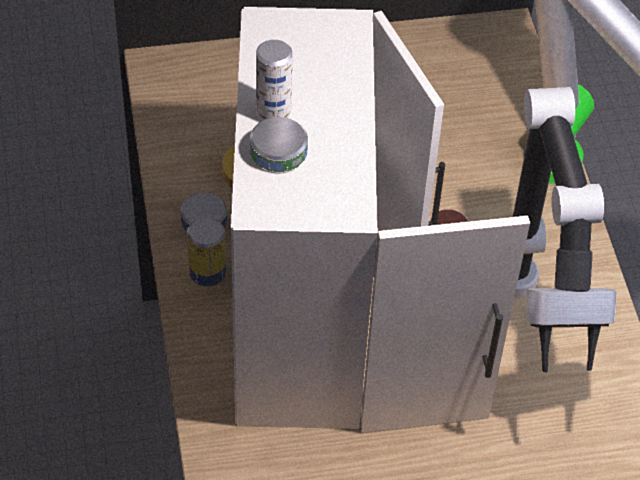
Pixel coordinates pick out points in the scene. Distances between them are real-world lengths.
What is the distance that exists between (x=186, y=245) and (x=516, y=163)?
0.652m

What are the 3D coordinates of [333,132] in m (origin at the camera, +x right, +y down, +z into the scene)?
(0.020, -0.160, 2.448)

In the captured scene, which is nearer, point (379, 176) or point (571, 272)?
point (571, 272)

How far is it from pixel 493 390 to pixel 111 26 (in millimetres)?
2178

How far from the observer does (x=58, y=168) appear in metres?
4.204

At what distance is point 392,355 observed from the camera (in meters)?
2.574

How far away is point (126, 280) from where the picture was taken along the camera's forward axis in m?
3.993

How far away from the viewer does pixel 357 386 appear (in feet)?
8.696

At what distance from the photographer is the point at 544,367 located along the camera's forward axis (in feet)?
8.382

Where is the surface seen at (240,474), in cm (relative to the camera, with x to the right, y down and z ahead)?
(-13.0, 38.5, 269.4)

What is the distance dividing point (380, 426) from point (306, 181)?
54.3cm

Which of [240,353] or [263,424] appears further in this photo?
[263,424]

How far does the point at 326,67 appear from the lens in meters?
2.530

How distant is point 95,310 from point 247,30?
1511 millimetres

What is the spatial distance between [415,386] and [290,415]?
220mm

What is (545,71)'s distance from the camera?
9.591 feet

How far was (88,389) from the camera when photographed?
379.9cm

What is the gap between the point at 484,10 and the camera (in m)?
3.369

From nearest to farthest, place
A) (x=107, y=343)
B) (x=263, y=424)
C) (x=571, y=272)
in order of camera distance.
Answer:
(x=571, y=272) → (x=263, y=424) → (x=107, y=343)

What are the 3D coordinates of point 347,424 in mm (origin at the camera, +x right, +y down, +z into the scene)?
(46, 308, 2743)

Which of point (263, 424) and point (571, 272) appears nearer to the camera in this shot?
point (571, 272)

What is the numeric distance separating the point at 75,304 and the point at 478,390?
1512 millimetres

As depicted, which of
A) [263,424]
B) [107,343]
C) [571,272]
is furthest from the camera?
[107,343]
